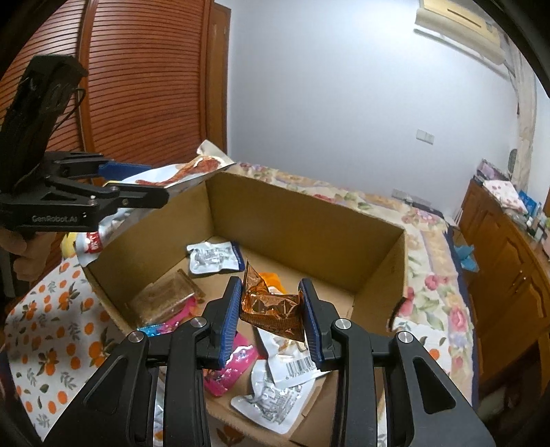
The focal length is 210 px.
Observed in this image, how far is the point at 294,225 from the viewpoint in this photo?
28.2 centimetres

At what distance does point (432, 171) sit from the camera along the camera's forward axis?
4.653ft

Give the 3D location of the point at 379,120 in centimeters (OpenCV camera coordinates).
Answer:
(92.6, -90.4, 143.7)

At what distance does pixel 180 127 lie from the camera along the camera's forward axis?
93.7cm

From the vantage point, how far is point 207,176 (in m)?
0.197

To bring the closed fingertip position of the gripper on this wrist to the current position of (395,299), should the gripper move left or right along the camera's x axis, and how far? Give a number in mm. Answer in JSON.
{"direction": "right", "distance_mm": 102}

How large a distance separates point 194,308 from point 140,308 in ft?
0.252

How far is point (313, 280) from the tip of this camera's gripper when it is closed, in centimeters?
18.9

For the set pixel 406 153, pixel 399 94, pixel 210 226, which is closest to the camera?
pixel 210 226

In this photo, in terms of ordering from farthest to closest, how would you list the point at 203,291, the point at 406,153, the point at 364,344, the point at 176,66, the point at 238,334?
the point at 406,153, the point at 176,66, the point at 203,291, the point at 238,334, the point at 364,344

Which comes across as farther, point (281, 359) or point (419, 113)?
point (419, 113)

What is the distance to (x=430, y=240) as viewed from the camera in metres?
0.832

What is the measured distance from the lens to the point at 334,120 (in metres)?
1.617

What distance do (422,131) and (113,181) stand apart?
1.988 metres

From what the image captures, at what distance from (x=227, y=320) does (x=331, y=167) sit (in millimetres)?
1979

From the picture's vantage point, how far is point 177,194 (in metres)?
0.182

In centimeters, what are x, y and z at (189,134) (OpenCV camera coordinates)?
(-43.3, -50.7, 102.0)

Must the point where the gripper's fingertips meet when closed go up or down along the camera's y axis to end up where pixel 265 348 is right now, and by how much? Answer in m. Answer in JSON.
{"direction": "down", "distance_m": 0.088}

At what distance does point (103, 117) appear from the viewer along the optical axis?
0.539m

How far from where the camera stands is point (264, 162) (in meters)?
2.144

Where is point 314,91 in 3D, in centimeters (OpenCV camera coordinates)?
(39.0, -118.6, 154.2)

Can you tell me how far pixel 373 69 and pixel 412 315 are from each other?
1.758 metres

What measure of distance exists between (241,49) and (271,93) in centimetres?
60.3

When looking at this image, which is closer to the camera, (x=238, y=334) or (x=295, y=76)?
(x=238, y=334)

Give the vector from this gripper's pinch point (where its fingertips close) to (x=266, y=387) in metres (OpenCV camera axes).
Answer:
(-0.004, 0.114, 0.030)

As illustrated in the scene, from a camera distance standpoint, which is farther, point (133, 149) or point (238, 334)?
point (133, 149)

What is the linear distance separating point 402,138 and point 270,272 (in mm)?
1785
